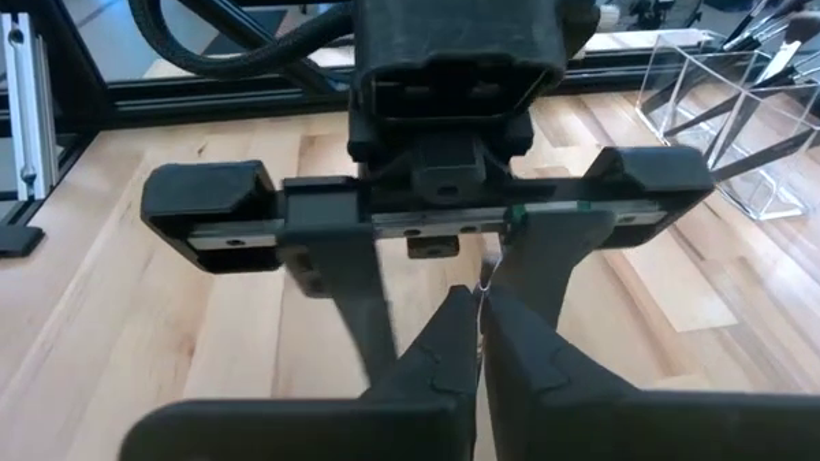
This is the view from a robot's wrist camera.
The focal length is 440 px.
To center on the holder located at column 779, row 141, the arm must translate right.
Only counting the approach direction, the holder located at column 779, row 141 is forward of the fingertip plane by 23.8 centimeters.
